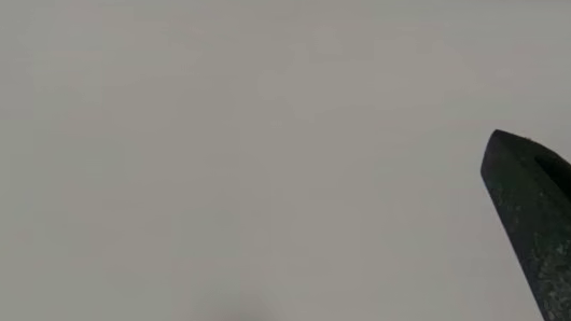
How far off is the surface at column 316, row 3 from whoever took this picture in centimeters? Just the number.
32.6
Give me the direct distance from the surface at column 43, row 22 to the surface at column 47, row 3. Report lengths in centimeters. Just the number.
1.6
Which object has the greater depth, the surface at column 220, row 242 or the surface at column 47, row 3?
surface at column 47, row 3
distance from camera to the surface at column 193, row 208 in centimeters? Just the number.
23.4
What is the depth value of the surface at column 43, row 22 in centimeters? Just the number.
31.3
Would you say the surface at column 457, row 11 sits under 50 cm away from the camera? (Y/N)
Y
